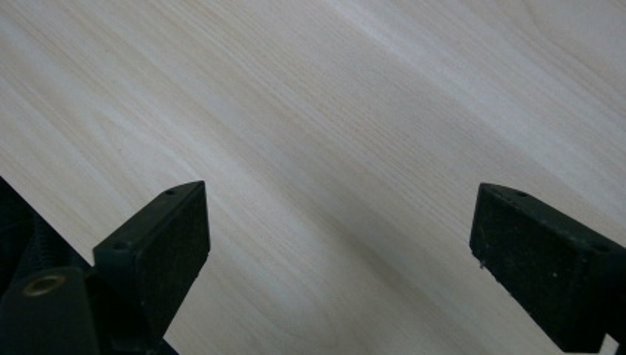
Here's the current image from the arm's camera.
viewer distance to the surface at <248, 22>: 17.0 cm
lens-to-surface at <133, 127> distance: 17.9 cm
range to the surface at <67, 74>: 18.6 cm
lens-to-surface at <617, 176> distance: 14.4 cm
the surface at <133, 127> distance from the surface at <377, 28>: 14.2 cm
